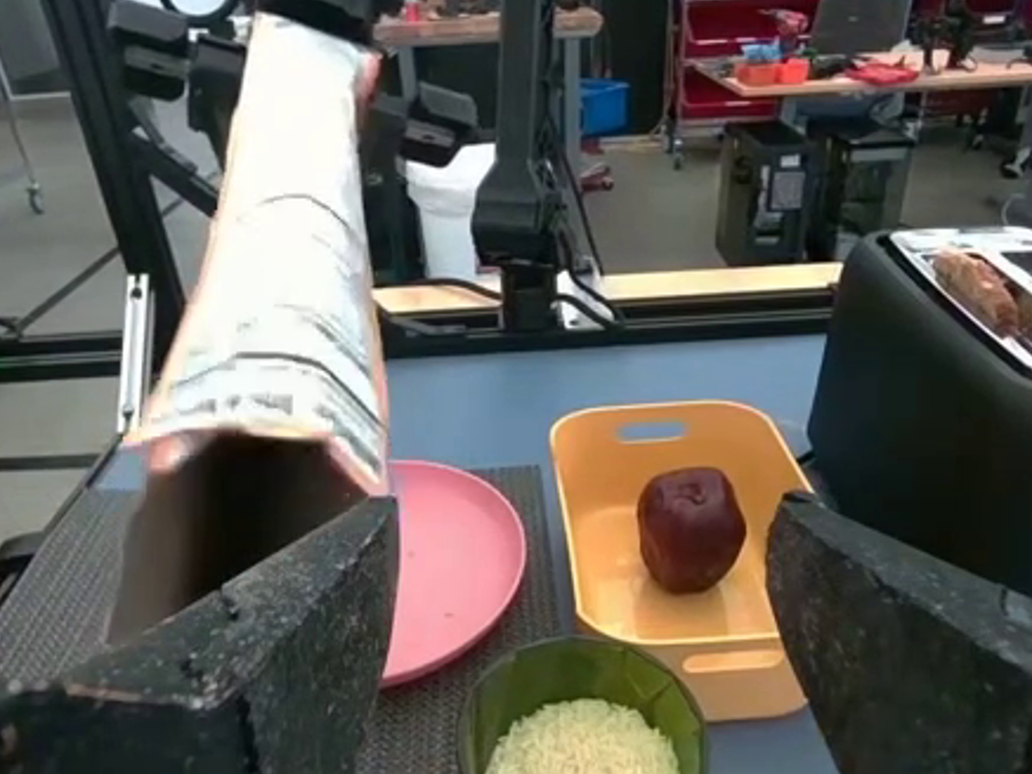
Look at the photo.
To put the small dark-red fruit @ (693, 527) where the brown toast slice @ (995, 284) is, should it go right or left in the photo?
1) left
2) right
2) right
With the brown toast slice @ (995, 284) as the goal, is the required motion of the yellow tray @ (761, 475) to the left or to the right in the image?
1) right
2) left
1) right
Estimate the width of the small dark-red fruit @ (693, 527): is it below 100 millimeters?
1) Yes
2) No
1) Yes
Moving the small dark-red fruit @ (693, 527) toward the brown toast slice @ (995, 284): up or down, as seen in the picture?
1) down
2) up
2) up
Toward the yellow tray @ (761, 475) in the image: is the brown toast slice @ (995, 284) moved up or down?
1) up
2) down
2) down
